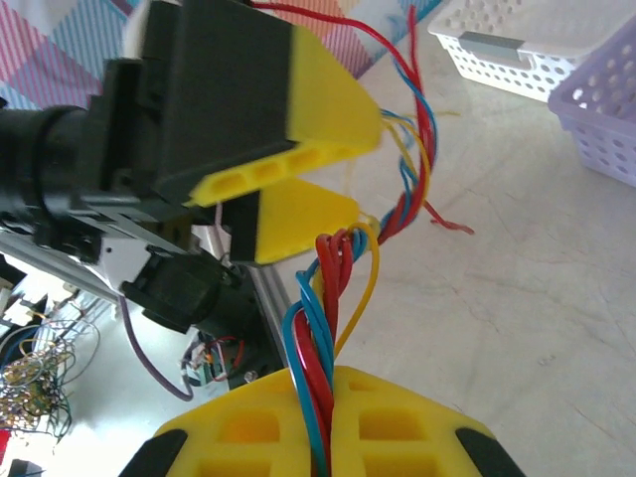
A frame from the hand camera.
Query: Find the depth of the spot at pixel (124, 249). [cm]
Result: 38.0 centimeters
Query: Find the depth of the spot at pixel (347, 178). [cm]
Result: 52.3 centimeters
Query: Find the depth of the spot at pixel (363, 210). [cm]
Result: 47.3 centimeters
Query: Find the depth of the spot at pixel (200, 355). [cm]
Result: 46.3 centimeters
